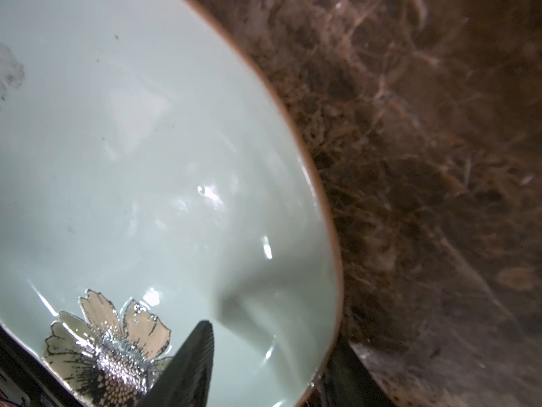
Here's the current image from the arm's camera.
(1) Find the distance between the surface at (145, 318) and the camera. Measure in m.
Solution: That's 0.113 metres.
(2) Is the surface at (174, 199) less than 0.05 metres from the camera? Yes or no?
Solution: No.
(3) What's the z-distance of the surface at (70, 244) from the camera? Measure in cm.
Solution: 11.3 centimetres, roughly.
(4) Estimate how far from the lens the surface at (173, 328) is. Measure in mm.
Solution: Looks like 109 millimetres.
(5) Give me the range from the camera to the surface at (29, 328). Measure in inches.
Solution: The depth is 5.4 inches.
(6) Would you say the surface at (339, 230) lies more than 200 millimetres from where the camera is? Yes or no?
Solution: No.
